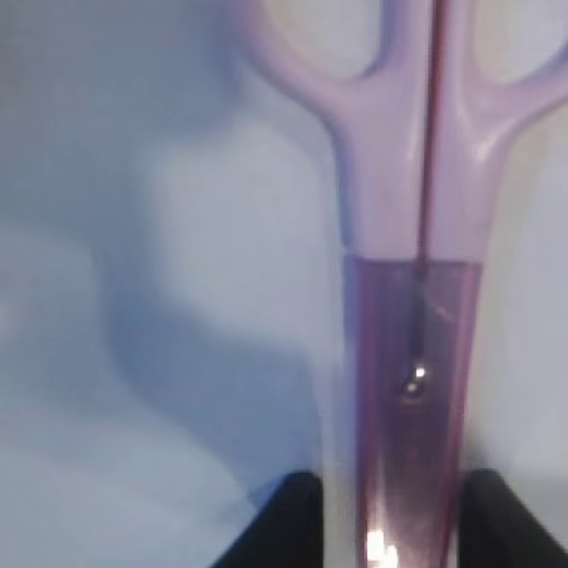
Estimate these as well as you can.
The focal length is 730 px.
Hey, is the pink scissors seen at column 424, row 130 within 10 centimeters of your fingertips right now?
yep
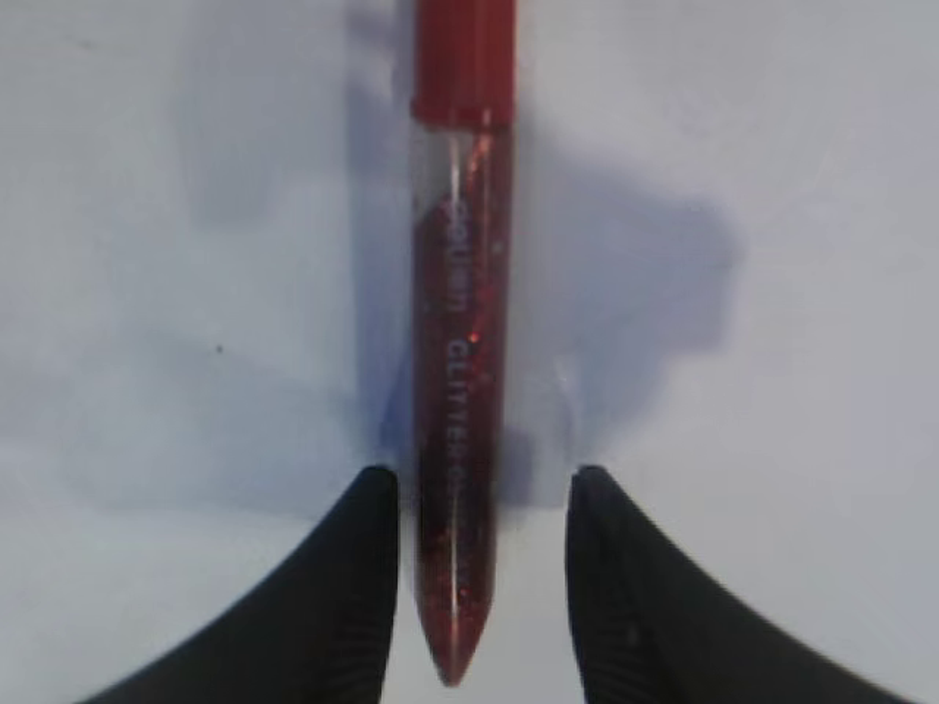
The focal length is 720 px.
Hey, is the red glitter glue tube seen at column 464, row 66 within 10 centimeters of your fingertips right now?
yep
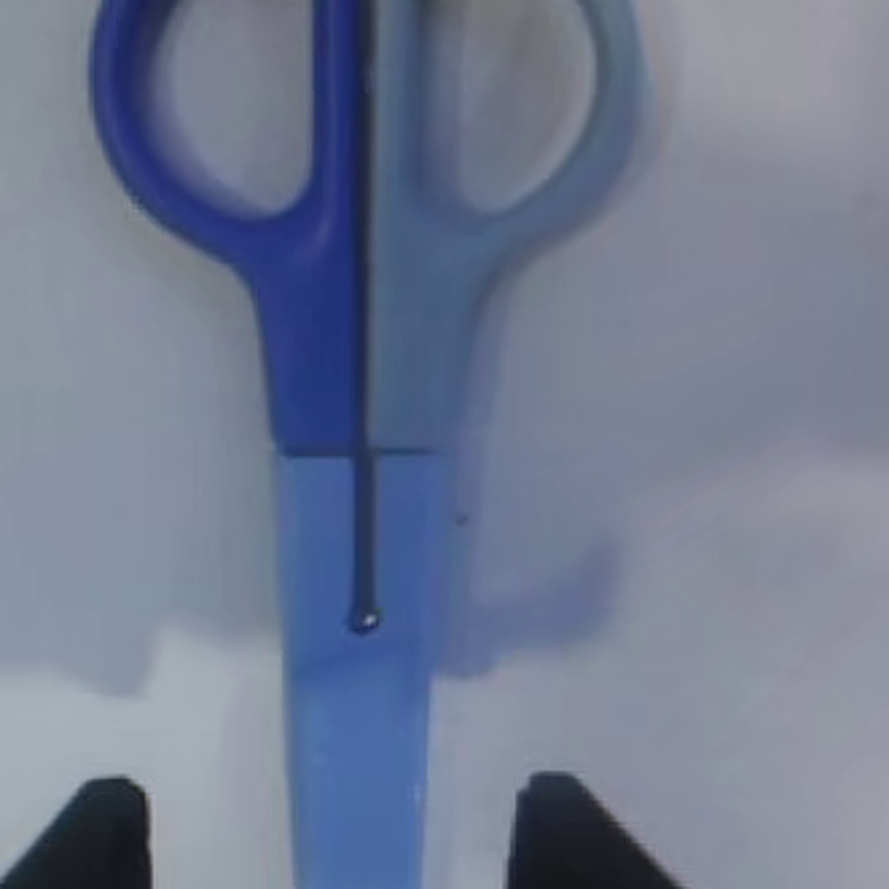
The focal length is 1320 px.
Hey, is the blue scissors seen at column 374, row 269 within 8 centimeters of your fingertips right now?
yep
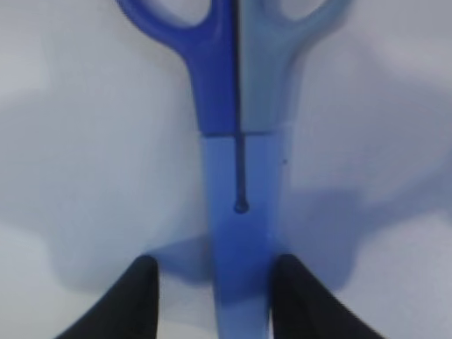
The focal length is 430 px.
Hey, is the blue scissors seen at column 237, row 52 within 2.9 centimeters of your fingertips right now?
nope
